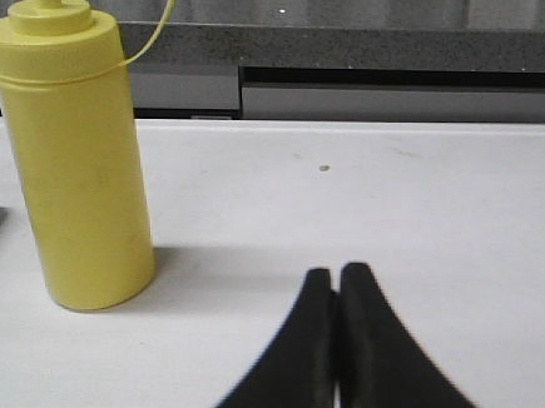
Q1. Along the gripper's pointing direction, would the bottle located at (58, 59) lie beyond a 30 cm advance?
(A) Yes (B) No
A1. B

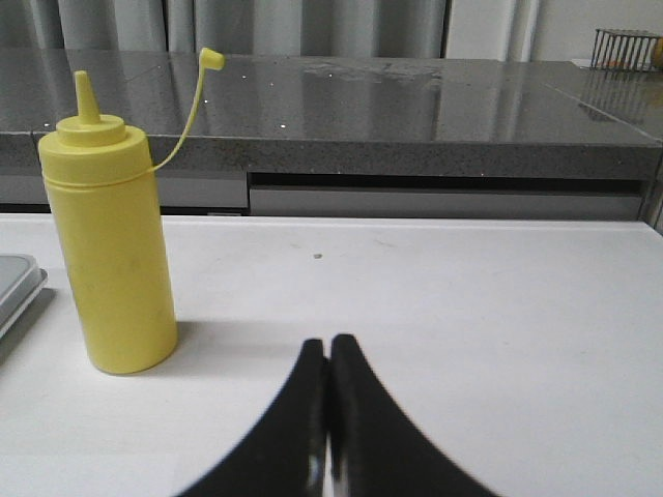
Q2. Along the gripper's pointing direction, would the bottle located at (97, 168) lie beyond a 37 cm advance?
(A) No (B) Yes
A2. A

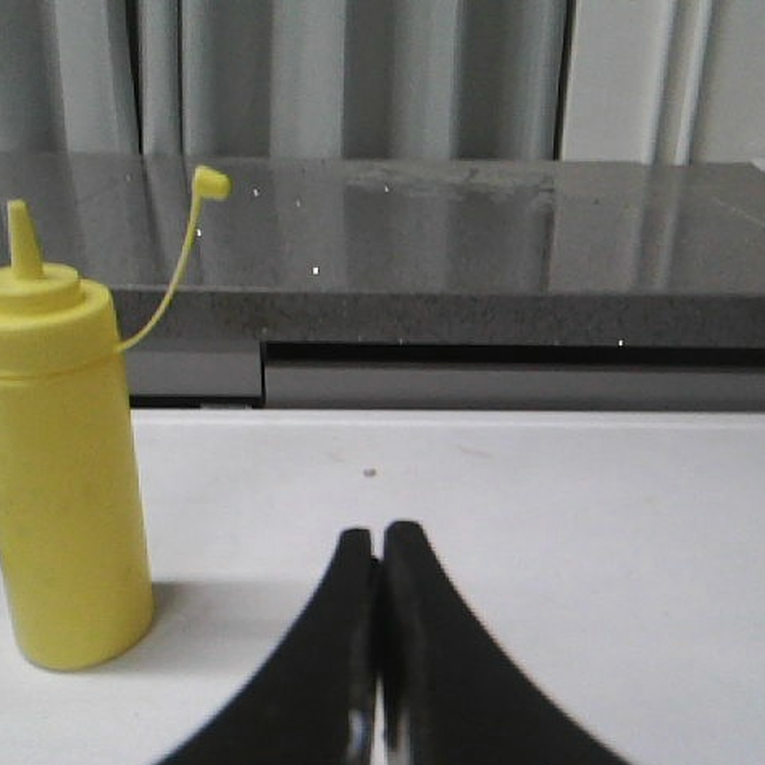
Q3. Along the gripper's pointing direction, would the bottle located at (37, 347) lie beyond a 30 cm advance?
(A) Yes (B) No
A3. B

